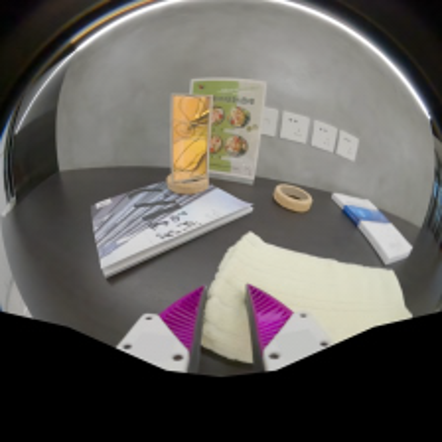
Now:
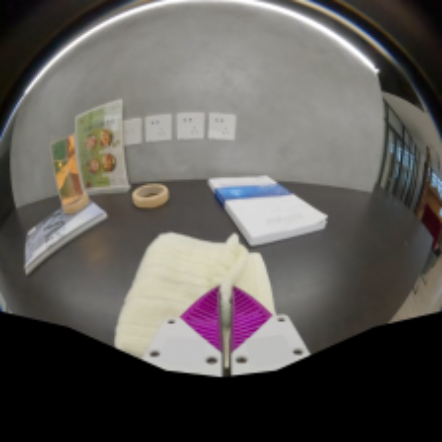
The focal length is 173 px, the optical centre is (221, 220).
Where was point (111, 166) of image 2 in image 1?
[239, 151]
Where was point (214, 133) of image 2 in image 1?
[341, 150]
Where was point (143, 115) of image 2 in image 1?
[280, 108]
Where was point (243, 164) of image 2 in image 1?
[355, 185]
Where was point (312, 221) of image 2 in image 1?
[406, 250]
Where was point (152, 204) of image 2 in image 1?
[302, 208]
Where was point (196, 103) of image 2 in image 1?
[331, 116]
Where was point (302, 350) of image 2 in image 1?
on the gripper
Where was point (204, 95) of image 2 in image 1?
[338, 112]
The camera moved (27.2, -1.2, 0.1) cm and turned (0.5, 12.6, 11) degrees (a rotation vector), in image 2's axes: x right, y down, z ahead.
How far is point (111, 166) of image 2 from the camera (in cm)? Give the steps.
Same point in image 1: (239, 151)
Lens distortion: too large to triangulate
Depth by eye ≈ 46.4 cm
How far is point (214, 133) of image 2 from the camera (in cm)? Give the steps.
Same point in image 1: (341, 150)
Lens distortion: too large to triangulate
Depth by eye ≈ 51.4 cm
